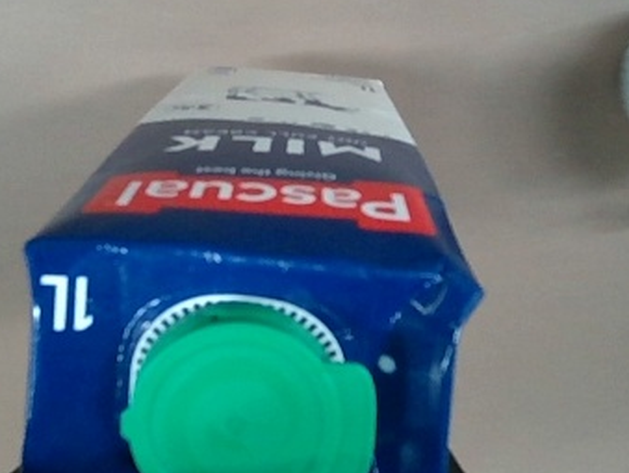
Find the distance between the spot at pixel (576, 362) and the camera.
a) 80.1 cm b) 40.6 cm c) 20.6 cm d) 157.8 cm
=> b) 40.6 cm
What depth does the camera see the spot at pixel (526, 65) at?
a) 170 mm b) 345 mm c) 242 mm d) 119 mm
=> b) 345 mm
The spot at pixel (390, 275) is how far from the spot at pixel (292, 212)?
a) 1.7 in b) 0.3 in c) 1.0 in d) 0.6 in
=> c) 1.0 in
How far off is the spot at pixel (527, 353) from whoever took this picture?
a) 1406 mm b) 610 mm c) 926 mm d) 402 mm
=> d) 402 mm
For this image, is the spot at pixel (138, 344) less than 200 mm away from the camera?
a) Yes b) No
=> a) Yes
